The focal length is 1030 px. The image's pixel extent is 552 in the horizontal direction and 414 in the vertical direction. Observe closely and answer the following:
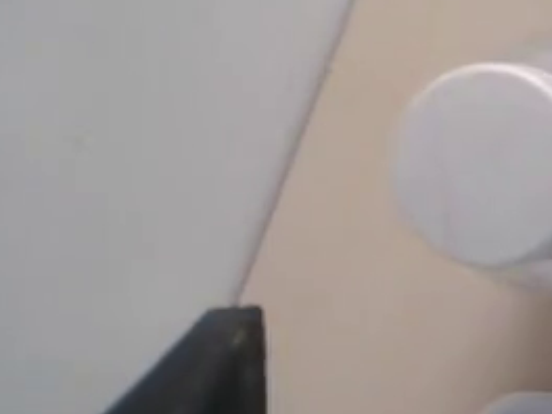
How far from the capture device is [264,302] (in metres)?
0.487

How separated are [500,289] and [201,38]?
0.528ft

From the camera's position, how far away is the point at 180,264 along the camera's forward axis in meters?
0.462

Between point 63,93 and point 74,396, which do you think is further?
point 74,396

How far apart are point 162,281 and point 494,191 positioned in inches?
11.33

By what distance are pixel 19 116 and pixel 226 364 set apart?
0.282 meters

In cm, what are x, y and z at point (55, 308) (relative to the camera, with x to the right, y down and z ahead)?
(-8.2, 3.7, 41.3)

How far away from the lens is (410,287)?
1.464 feet

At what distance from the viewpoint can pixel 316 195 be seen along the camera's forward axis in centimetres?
48.4

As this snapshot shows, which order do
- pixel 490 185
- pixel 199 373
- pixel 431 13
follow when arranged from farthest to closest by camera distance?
pixel 431 13 → pixel 490 185 → pixel 199 373

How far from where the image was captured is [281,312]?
0.480 metres

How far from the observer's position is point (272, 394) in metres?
0.473

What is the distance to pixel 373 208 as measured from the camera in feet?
1.526

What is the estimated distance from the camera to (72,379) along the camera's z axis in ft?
1.421

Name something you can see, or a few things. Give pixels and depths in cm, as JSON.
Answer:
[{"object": "cap", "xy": [500, 166], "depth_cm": 18.4}]

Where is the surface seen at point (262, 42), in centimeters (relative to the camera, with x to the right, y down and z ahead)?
(-0.6, -7.3, 45.7)

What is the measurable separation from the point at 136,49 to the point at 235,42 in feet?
0.182

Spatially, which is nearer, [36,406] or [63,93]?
[63,93]
